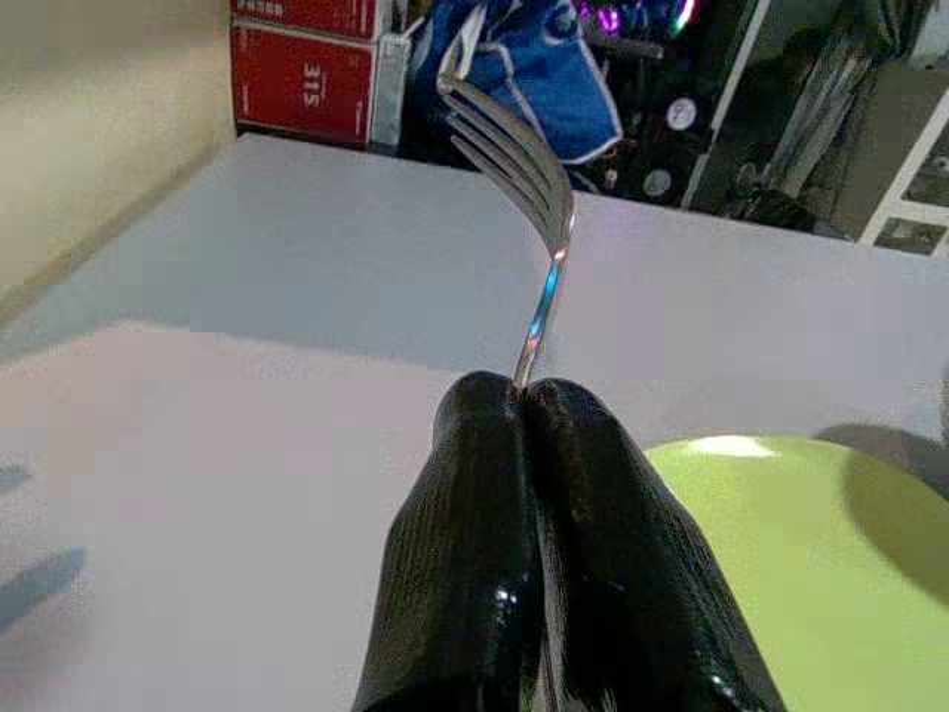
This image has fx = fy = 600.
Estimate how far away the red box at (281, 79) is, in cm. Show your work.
Actual size ≈ 14.8 cm
Edge pixels: (232, 70), (371, 96)
Size in pixels = √((371 − 232)² + (96 − 70)²) = 141 px
Distance = focal length × actual size ÷ size in pixels = 600 × 14.8 ÷ 141 = 63.0 cm
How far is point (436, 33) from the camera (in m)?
0.680
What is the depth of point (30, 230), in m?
0.370
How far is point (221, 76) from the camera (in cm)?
62.1
